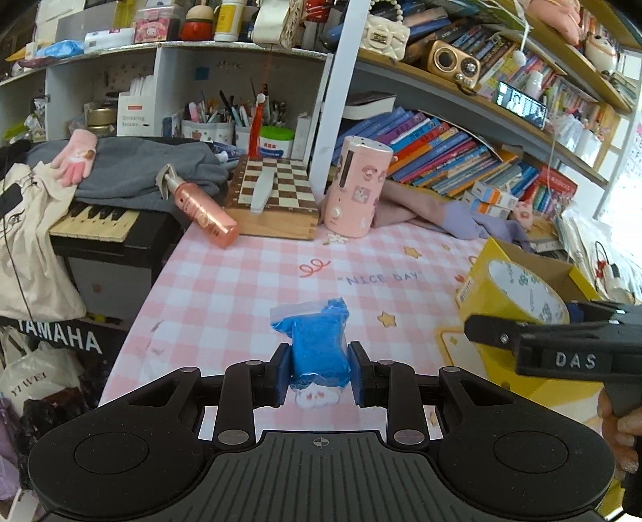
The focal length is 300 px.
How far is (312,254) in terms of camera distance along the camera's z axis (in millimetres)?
451

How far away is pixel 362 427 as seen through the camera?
251mm

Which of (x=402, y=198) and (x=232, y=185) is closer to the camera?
(x=232, y=185)

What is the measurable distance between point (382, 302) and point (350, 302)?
47 mm

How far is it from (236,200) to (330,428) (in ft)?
1.134

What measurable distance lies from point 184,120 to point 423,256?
2.215 feet

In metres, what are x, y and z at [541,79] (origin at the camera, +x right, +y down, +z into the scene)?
(0.569, -0.514, 0.495)

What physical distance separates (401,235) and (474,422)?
1.776ft

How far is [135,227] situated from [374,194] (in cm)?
38.0

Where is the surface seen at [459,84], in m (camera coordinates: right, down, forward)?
(0.302, -0.423, 0.514)

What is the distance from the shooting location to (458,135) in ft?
2.123

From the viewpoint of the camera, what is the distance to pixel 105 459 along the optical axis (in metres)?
0.043

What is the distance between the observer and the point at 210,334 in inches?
11.57

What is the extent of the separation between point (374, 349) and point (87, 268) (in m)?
1.008

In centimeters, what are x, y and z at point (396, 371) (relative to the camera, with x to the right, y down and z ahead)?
(2.4, 3.1, 9.4)

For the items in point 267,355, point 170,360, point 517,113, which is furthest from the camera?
point 517,113

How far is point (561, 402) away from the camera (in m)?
0.293

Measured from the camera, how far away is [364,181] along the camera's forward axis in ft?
1.485

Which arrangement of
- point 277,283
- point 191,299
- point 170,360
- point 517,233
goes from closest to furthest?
point 170,360
point 191,299
point 277,283
point 517,233

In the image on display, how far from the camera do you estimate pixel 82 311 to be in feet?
1.419

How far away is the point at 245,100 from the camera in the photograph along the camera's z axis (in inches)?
28.23

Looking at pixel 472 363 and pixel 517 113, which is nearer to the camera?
pixel 472 363

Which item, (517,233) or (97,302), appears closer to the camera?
(517,233)
